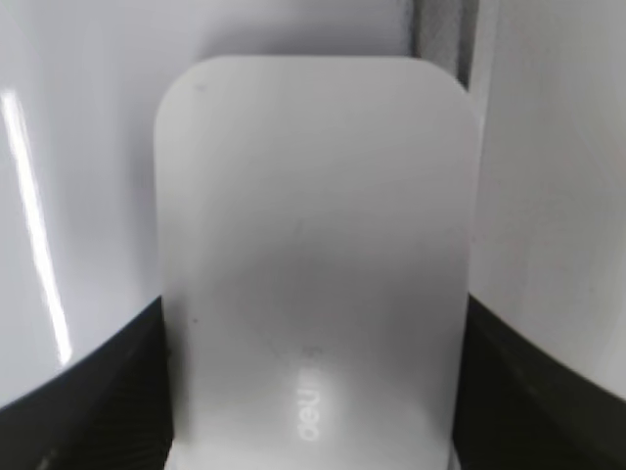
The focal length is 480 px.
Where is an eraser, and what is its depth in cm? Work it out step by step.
Pixel: (313, 264)
Opposite edges: (162, 262), (468, 262)
Span in pixels = 468 − 162 = 306 px
Real span ≈ 6.0 cm
Depth = focal length × real span ÷ span in pixels = 480 × 6.0 ÷ 306 = 9.4 cm
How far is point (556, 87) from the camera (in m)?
0.120
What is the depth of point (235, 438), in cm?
10.3
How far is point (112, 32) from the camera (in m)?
0.116
